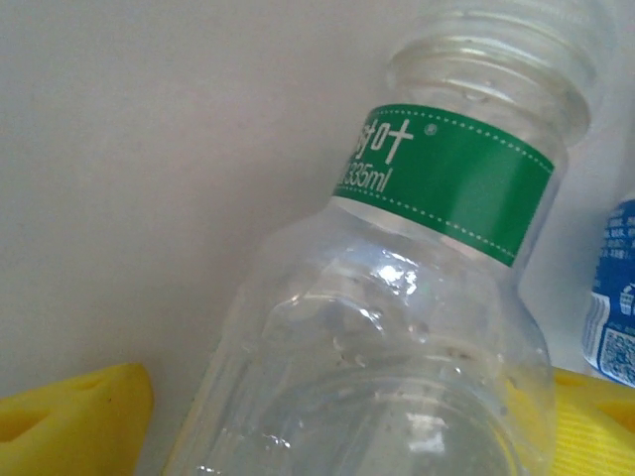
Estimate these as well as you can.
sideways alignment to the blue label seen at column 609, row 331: 6.8 centimetres to the right
